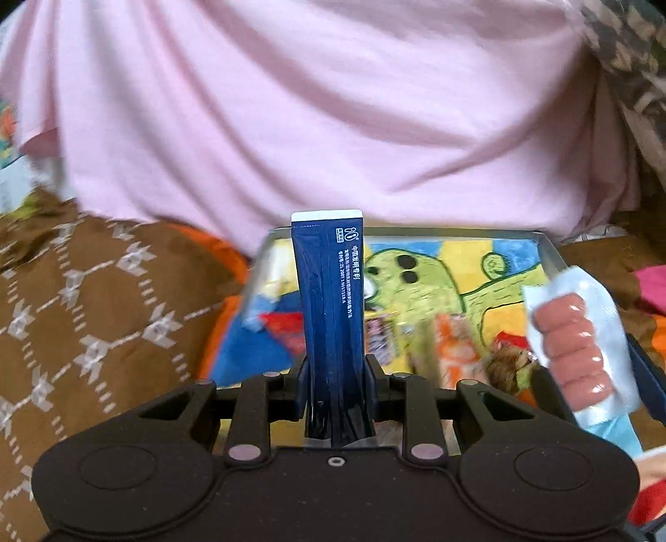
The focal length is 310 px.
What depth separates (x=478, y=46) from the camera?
268 mm

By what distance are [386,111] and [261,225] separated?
193mm

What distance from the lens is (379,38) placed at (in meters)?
0.268

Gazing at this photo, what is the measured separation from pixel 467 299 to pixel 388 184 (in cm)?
15.3

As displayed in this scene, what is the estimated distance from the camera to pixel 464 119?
294mm

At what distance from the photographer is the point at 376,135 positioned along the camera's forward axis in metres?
0.315

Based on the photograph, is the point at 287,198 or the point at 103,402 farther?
the point at 287,198

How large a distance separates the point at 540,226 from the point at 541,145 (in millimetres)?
116

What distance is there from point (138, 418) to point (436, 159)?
0.351 metres

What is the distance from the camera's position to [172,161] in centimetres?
29.6

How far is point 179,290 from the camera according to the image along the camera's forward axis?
262 mm

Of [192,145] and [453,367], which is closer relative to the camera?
[453,367]

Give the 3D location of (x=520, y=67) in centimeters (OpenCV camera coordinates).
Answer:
(23.3, -27.9, 26.8)

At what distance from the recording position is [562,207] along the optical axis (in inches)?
12.76

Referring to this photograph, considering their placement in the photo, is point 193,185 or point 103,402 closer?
point 103,402

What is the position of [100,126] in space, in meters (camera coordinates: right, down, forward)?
(-0.300, -0.205, 0.270)

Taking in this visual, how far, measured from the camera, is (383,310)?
0.312 metres

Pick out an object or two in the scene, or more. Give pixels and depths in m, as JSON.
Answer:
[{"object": "brown patterned blanket", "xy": [83, 313], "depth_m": 0.202}, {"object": "pink cloth", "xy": [312, 104], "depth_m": 0.303}, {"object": "metal tray", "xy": [554, 250], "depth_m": 0.312}, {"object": "dark blue stick packet", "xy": [331, 300], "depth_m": 0.114}]
